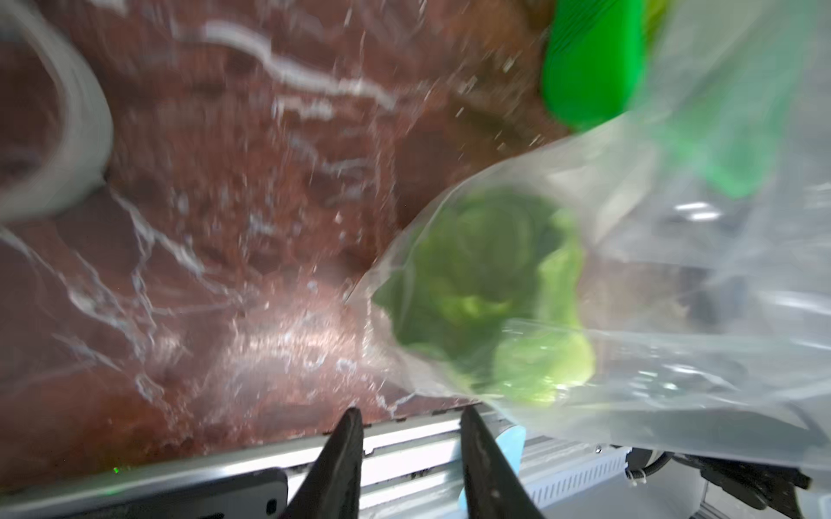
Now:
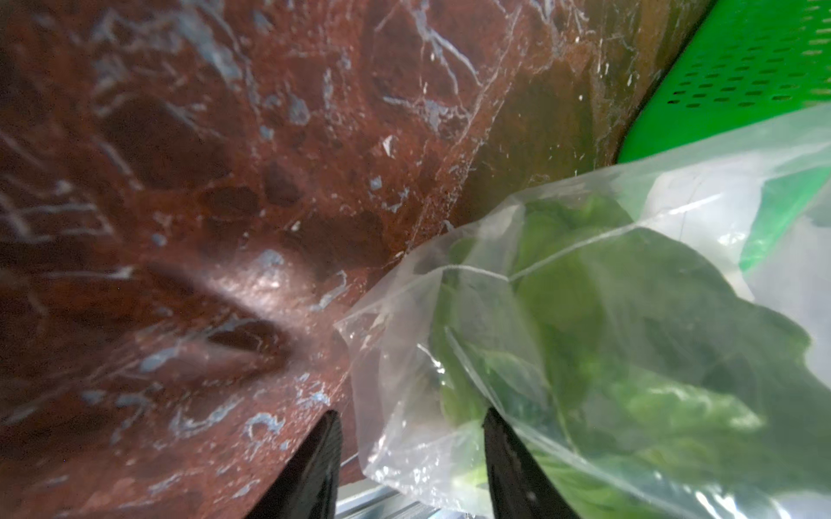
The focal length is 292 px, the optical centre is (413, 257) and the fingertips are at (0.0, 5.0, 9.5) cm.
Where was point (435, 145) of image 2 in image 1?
[363, 203]
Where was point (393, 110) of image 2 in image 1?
[332, 206]
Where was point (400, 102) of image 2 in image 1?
[333, 201]
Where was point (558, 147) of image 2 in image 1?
[464, 146]
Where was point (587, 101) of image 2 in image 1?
[468, 109]
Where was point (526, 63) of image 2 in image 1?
[396, 134]
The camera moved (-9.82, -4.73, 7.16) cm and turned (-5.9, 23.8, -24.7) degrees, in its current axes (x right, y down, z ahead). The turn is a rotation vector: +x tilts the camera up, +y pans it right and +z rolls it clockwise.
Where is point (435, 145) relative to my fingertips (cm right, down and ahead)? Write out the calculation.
Same point in image 1: (363, 203)
Lens distortion: small
Without the rotation = (363, 203) rotated by (5.9, -23.8, 24.7) degrees = (263, 112)
Disparity in x = 263 - 435 = -172 px
Pixels from centre = 263 - 413 = -150 px
Depth = (focal length × move right - pixels from centre × move ahead) / disparity = (292 × (-9.82) - (-150) × 7.16) / (-172) = (-2867.44 - (-1074)) / (-172) = -1793.44 / (-172) = 10.4 cm
Right of the camera ≈ 0.8 cm
Down from the camera ≈ -3.8 cm
From the fingertips = (right, down, depth) - fingertips = (0.8, -3.8, 10.4) - (0.0, 5.0, 9.5) = (0.8, -8.8, 0.9) cm
Would the fingertips close on that exact spot? no
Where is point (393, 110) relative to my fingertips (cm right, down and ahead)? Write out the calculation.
Same point in image 1: (332, 206)
Lens distortion: small
Without the rotation = (332, 206) rotated by (5.9, -23.8, 24.7) degrees = (221, 92)
Disparity in x = 221 - 393 = -172 px
Pixels from centre = 221 - 413 = -192 px
Depth = (focal length × move right - pixels from centre × move ahead) / disparity = (292 × (-9.82) - (-192) × 7.16) / (-172) = (-2867.44 - (-1374.72)) / (-172) = -1492.72 / (-172) = 8.7 cm
Right of the camera ≈ -0.6 cm
Down from the camera ≈ -4.1 cm
From the fingertips = (right, down, depth) - fingertips = (-0.6, -4.1, 8.7) - (0.0, 5.0, 9.5) = (-0.6, -9.1, -0.8) cm
Would the fingertips close on that exact spot? no
